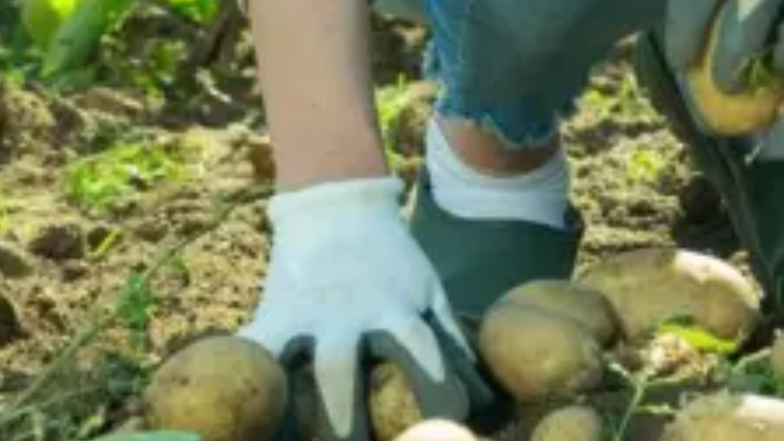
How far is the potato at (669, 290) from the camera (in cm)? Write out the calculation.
Opposite edges: (577, 281), (757, 284)
True size: about 16.6 cm
Size in pixels = sqrt((757 - 577)^2 + (284 - 281)^2) = 180 px
Focal length: about 3340 px
Distance from the camera = focal length * true size / size in pixels = 3340 * 16.6 / 180 = 308.0 cm
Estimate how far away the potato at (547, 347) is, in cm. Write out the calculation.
Opposite edges: (480, 353), (600, 353)
True size: about 10.3 cm
Size in pixels = 600 - 480 = 120 px
Distance from the camera = focal length * true size / size in pixels = 3340 * 10.3 / 120 = 286.7 cm
